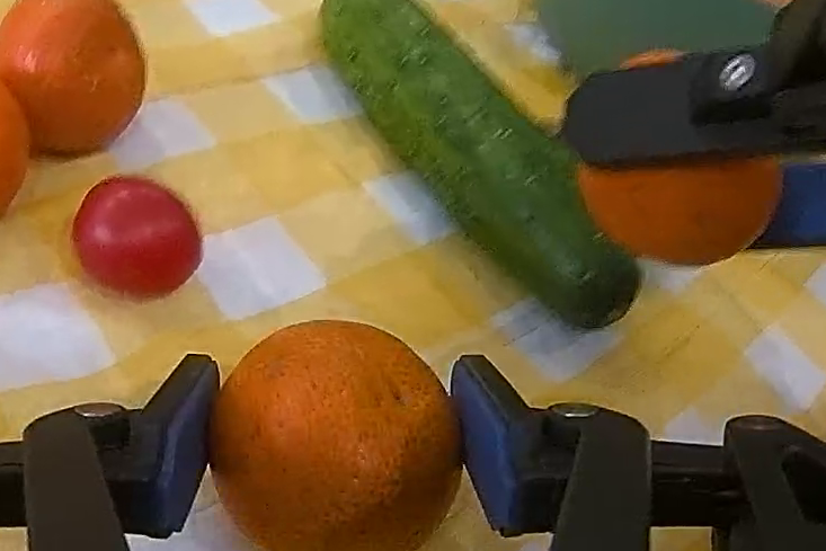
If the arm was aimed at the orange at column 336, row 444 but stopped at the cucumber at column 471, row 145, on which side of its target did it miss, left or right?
right

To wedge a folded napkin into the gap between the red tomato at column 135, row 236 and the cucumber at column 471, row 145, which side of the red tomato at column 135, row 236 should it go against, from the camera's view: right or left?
right

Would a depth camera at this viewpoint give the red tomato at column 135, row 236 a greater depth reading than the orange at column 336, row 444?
yes

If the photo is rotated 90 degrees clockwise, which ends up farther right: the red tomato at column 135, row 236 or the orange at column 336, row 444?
the red tomato

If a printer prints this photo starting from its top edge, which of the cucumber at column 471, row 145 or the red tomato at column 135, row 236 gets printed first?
the cucumber

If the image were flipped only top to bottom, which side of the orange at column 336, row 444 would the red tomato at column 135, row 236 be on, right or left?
left

